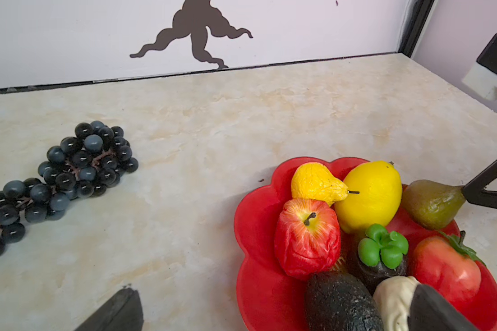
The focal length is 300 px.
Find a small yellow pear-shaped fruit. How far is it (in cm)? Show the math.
Position in the image: (313, 182)
Edges: (292, 177), (348, 189)
Size in the image = √((348 - 292)² + (189 - 177)²) = 57 px
Real size ≈ 6.2 cm
Distance = focal length · real size / size in the image = 300 · 6.2 / 57 = 32.6 cm
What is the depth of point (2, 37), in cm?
46.5
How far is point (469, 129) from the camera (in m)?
0.589
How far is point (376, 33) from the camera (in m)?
0.840
